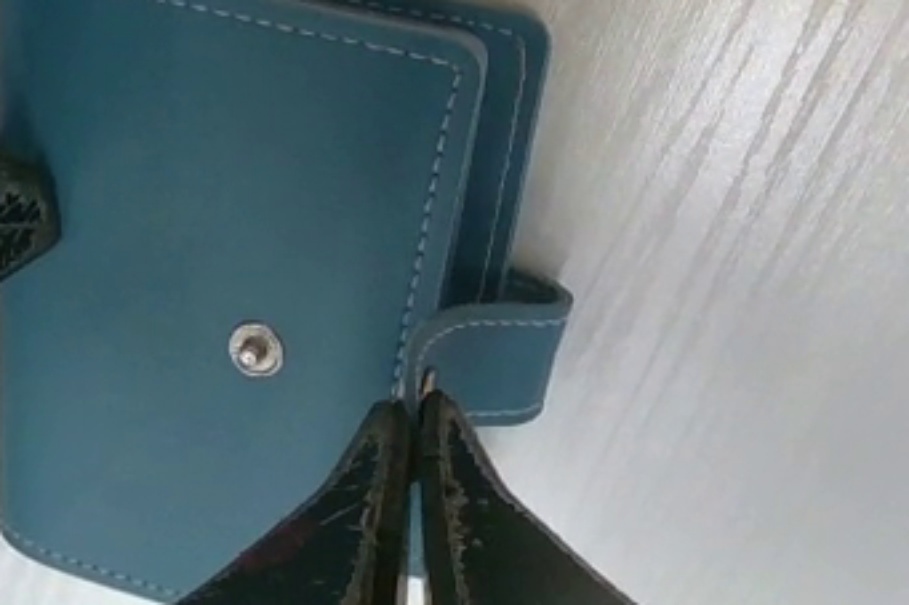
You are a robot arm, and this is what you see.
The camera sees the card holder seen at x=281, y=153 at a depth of 14.5 cm.
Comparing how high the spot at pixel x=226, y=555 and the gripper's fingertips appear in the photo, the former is lower.
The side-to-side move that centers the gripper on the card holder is 1.9 cm to the left.
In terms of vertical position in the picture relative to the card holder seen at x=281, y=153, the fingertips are further down.
